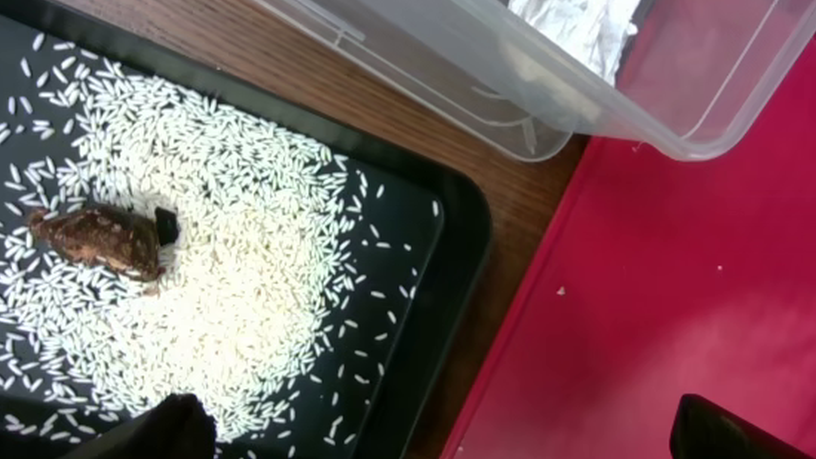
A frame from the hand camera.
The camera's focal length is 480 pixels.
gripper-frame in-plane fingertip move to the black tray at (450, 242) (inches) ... right 0.2 and down 1.1
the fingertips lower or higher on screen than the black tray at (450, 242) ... lower
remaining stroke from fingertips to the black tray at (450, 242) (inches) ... 5.6
